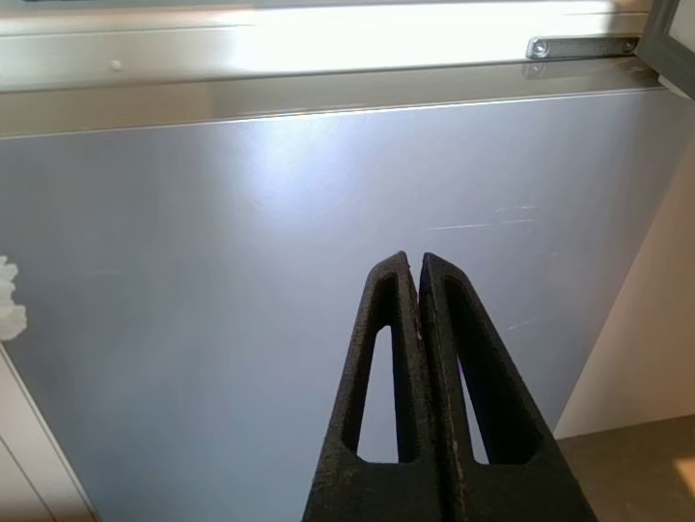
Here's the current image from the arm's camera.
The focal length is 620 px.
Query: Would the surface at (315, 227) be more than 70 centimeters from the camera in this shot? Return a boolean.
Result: False
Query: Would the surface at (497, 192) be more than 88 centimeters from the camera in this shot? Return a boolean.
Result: False
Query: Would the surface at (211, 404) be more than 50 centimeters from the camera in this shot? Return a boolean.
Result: True
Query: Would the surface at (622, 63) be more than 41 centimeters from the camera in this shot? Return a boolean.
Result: True
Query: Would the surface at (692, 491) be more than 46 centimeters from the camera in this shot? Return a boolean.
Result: True
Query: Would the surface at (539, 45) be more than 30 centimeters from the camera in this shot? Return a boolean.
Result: True
